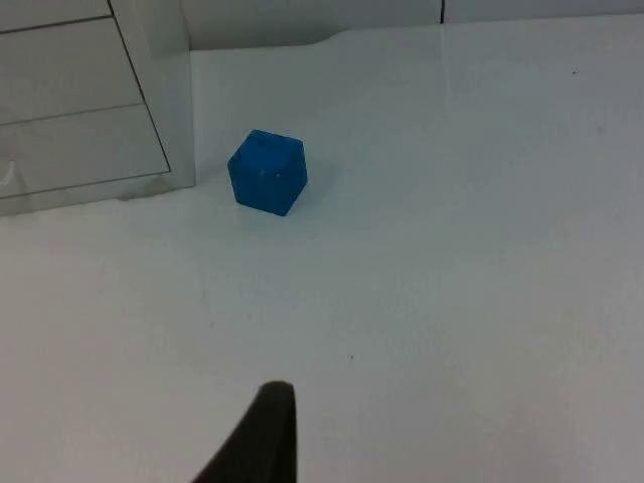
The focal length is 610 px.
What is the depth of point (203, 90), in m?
0.669
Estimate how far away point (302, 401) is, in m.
0.420
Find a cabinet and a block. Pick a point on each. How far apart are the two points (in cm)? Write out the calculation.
Cabinet: at (81, 102), depth ≈ 48.1 cm
Block: at (267, 170), depth ≈ 50.3 cm
Offset across the image ≈ 15.1 cm
Depth offset = 50.3 − 48.1 = 2.2 cm
Distance = √(offset across the image² + depth offset²) = √(15.1² + 2.2²) = 15.3 cm
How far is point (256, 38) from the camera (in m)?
0.738
